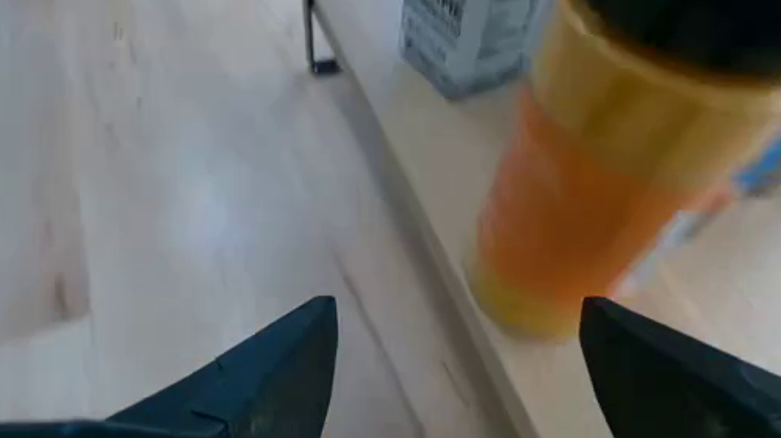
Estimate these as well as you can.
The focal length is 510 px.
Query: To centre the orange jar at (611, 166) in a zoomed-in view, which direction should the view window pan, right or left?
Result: right
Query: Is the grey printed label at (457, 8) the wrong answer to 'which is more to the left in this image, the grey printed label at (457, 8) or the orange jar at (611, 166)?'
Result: no
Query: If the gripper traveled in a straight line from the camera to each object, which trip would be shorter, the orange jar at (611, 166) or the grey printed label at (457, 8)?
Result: the orange jar
